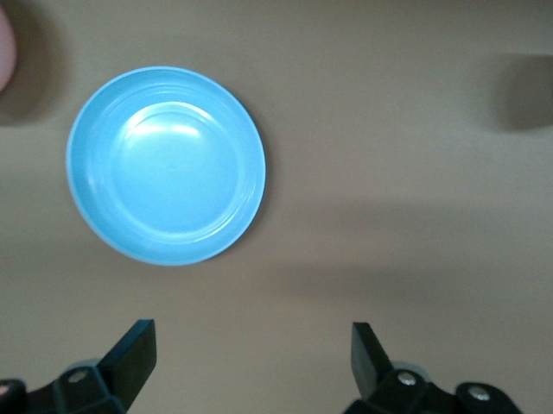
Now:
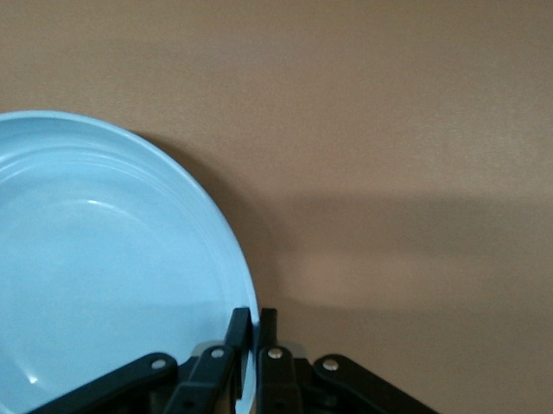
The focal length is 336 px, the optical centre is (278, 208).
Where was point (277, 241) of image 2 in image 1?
[272, 146]
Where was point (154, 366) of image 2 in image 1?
on the gripper
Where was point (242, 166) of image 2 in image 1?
[256, 108]
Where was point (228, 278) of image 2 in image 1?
[249, 161]
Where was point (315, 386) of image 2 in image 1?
on the gripper
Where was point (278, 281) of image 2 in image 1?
[272, 166]
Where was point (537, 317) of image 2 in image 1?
[396, 188]
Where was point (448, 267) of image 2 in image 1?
[354, 162]
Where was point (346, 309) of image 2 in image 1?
[305, 181]
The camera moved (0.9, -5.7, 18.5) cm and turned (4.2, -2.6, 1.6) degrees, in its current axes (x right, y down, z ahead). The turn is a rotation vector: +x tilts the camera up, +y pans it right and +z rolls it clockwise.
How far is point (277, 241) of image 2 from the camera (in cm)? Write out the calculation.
Match in image 1: (272, 146)
Lens distortion: small
Without the rotation = (272, 146) rotated by (-4.2, 2.6, -1.6) degrees = (286, 171)
Parallax in y = 171 - 241 = -70 px
Pixels from centre = 171 - 208 = -37 px
Depth = (focal length * move down - pixels from centre * move ahead) / parallax = (336 * (-5.7) - (-37) * 18.5) / (-70) = (-1915.2 - (-684.5)) / (-70) = -1230.7 / (-70) = 17.6 cm
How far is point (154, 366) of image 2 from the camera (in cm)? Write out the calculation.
Match in image 1: it moves with the camera, so can't triangulate
Depth by eye ~ 10.8 cm
